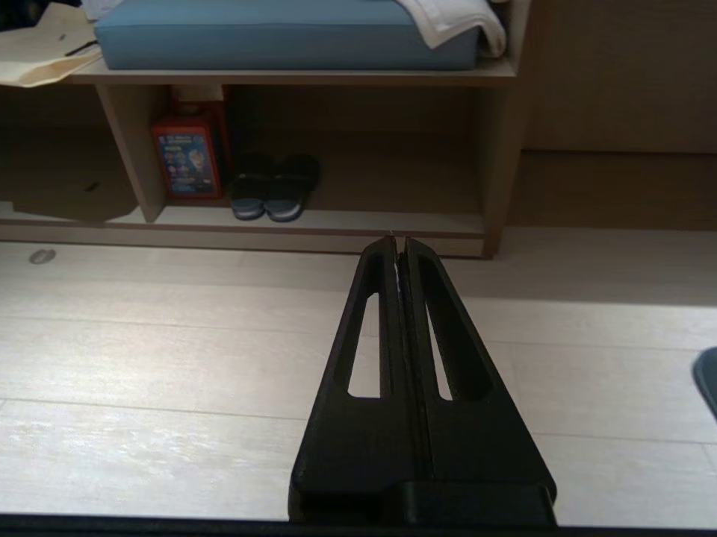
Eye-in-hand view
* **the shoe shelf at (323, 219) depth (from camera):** 1153 mm
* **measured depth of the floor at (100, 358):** 940 mm
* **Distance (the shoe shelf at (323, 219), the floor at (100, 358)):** 557 mm
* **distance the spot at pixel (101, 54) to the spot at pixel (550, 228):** 1079 mm
